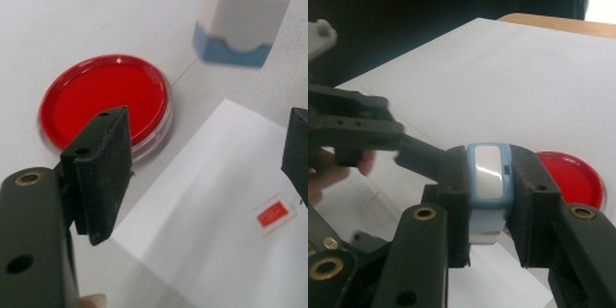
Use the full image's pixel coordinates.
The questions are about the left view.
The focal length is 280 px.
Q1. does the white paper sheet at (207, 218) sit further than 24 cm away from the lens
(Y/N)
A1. N

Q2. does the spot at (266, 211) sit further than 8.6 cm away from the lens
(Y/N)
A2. Y

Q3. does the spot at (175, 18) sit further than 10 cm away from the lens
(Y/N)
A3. Y

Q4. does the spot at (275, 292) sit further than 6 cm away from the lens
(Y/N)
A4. Y

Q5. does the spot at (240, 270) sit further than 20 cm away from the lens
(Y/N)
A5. N

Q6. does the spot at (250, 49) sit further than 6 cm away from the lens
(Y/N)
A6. Y

